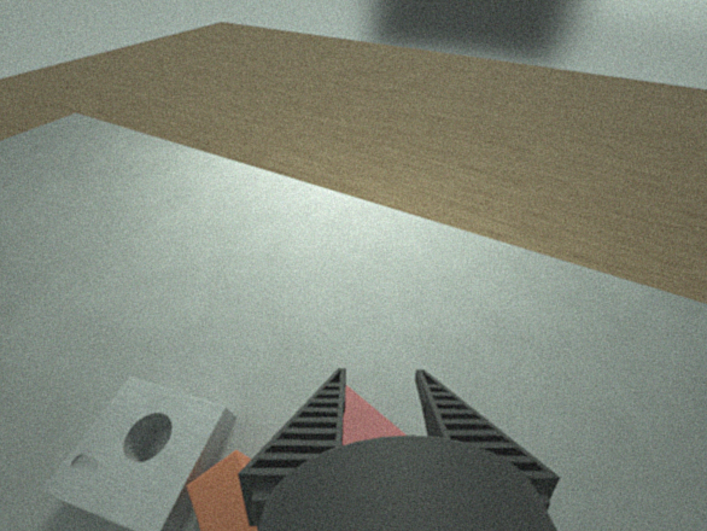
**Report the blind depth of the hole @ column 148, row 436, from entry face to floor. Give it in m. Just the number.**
0.034

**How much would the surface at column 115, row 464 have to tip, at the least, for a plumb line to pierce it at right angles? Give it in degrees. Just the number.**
0

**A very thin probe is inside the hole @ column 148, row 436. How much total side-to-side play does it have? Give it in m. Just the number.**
0.037

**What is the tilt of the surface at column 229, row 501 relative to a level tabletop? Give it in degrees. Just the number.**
0

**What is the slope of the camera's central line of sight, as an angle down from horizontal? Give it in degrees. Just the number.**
48

